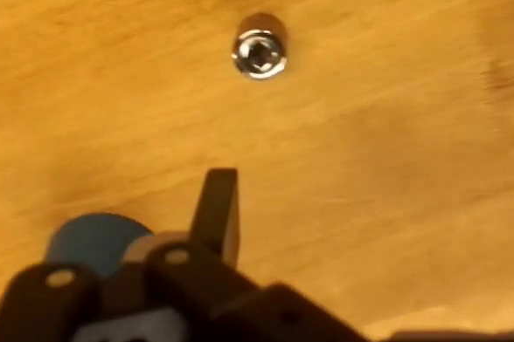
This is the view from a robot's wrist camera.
Question: Can you estimate how wide the small shiny metal socket at (260,40) actually is?
Answer: Just about 26 mm.

